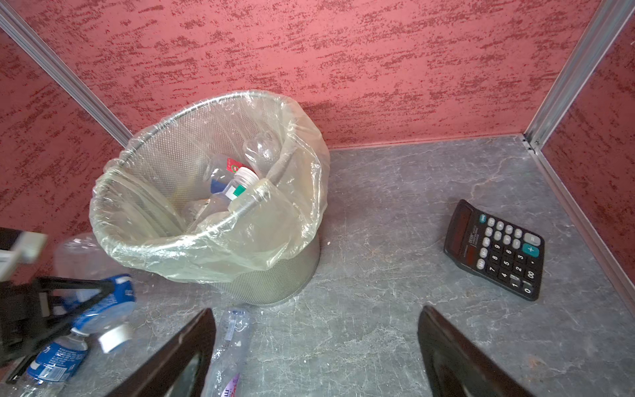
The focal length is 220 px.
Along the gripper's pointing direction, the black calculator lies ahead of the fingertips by 0.245 metres.
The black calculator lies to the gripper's right.
